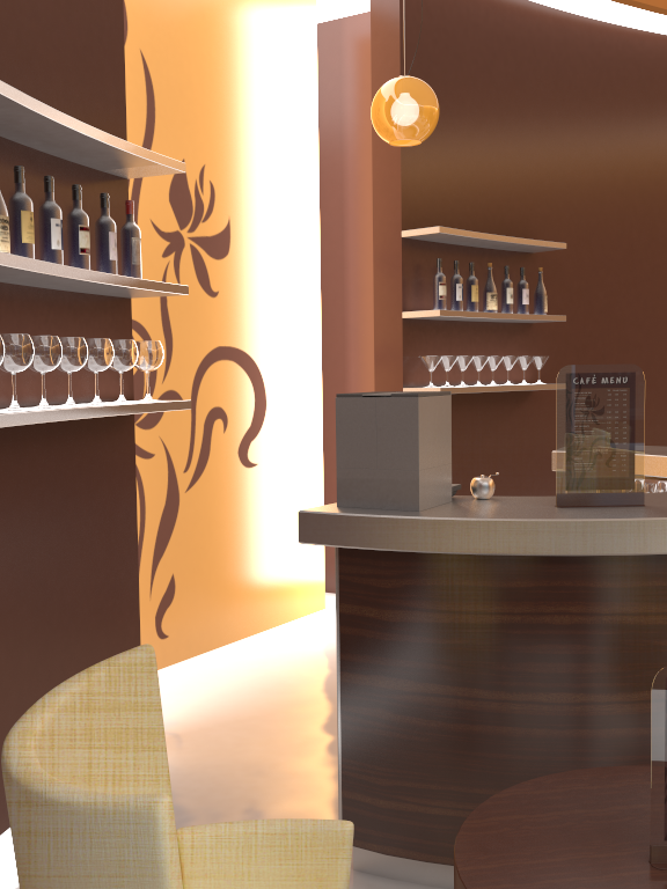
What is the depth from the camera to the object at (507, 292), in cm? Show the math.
Opposite edges: (506, 265), (505, 313)
Physical span across the line of sight ≈ 28.9 cm
Apparent span = sqrt((506 - 505)^2 + (313 - 265)^2) = 48 px
Focal length ≈ 1030 px
Depth = focal length * physical span / apparent span = 1030 * 28.9 / 48 = 620.1 cm
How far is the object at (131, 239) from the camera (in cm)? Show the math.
Opposite edges: (128, 200), (130, 276)
Physical span across the line of sight ≈ 27.4 cm
Apparent span = sqrt((130 - 128)^2 + (276 - 200)^2) = 76 px
Depth = focal length * physical span / apparent span = 1030 * 27.4 / 76 = 371.3 cm
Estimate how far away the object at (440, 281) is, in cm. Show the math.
Opposite edges: (440, 258), (440, 310)
Physical span across the line of sight ≈ 28.9 cm
Apparent span = 310 - 258 = 52 px
Depth = focal length * physical span / apparent span = 1030 * 28.9 / 52 = 572.4 cm
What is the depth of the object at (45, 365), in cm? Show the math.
Opposite edges: (47, 335), (48, 408)
Physical span across the line of sight ≈ 22.5 cm
Apparent span = sqrt((48 - 47)^2 + (408 - 335)^2) = 73 px
Depth = focal length * physical span / apparent span = 1030 * 22.5 / 73 = 317.5 cm
